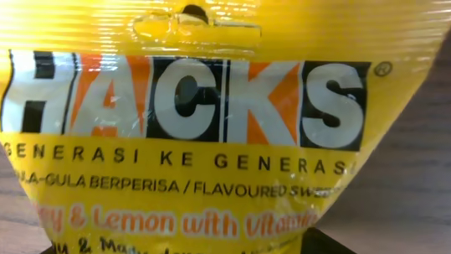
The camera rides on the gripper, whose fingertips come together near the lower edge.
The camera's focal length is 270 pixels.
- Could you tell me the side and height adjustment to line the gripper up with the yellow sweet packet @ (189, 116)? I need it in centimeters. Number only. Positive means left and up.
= 0.2, 5.1
